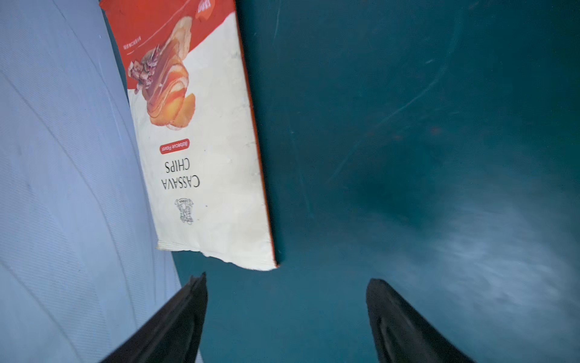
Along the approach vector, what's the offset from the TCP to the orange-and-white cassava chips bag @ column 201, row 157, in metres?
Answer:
0.113 m
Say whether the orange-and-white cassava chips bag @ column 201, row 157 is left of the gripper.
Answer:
yes
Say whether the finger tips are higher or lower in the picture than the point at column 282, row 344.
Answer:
higher
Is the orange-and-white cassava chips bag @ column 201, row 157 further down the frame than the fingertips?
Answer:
no
